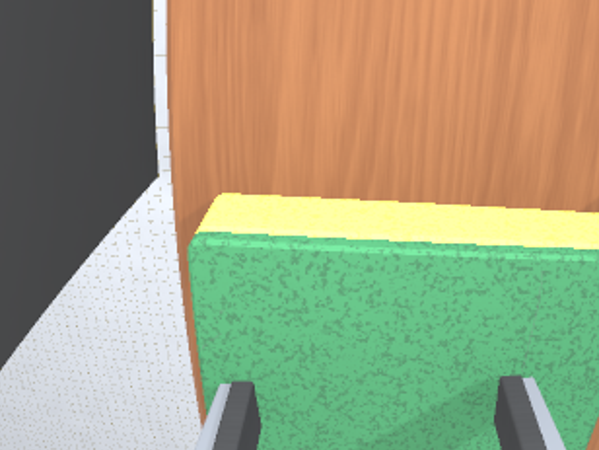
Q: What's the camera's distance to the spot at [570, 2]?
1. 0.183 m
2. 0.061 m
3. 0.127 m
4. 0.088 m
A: 3
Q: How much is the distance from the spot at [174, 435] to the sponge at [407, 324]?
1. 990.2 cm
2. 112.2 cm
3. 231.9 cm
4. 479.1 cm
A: 2
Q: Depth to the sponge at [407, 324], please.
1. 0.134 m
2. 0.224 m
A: 1
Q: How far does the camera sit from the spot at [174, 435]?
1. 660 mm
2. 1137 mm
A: 2
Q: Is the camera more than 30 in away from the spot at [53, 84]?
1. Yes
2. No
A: 2
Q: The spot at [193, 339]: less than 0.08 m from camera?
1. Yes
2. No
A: 2
